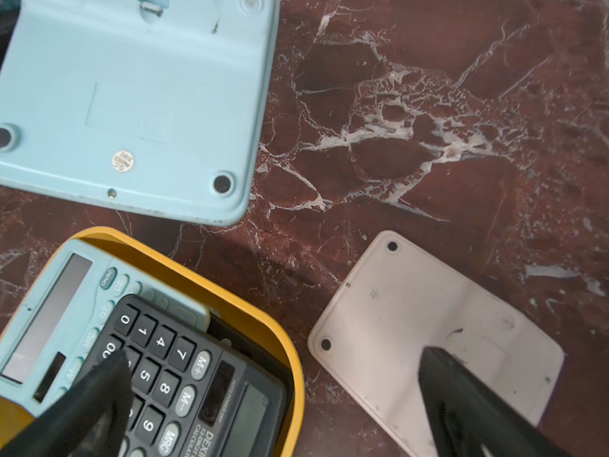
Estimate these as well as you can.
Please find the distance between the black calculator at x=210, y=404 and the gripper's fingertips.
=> 139 mm
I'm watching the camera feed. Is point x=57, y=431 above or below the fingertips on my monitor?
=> below
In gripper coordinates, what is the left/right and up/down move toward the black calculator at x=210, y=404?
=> left: 43 mm, then down: 119 mm
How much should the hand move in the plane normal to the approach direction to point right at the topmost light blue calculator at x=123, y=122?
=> left: 68 mm, then up: 53 mm
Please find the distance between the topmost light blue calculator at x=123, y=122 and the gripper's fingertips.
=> 111 mm
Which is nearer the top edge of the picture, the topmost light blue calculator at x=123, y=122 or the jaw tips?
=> the topmost light blue calculator at x=123, y=122
